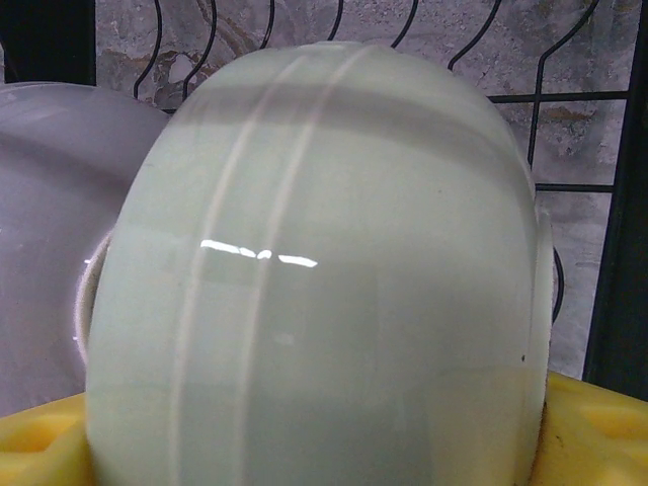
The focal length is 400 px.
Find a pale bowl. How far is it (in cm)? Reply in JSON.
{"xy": [324, 203], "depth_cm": 5.8}
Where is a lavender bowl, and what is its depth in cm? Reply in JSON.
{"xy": [51, 203], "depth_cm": 10.4}
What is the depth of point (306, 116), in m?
0.064
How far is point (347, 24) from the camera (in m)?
0.208
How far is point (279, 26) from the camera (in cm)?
22.1
